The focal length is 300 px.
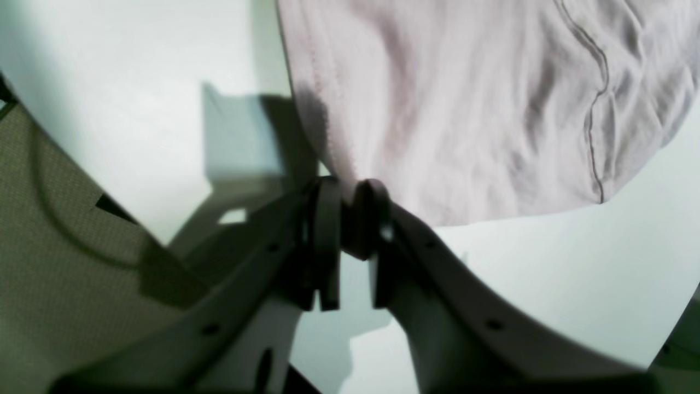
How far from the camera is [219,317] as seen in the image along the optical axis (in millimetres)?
56

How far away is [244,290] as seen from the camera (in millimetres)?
63

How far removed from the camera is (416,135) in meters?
0.135

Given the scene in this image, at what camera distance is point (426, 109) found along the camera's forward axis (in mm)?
133

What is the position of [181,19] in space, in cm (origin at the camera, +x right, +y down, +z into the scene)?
(-5.2, -5.4, 9.1)

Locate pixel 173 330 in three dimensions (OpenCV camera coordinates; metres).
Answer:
(-0.032, 0.023, 0.053)

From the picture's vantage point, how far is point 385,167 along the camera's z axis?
0.135 metres

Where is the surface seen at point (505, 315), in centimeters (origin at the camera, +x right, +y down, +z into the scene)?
(2.9, 2.2, 5.6)

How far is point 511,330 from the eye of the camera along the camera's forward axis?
52mm

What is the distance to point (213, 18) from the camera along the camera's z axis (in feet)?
0.309

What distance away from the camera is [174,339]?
5.1 centimetres

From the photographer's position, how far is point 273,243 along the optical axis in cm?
7.9
